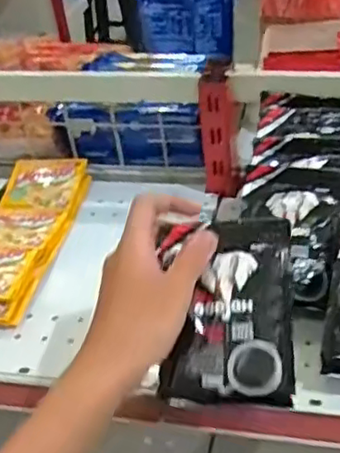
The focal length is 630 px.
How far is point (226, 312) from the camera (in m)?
0.419
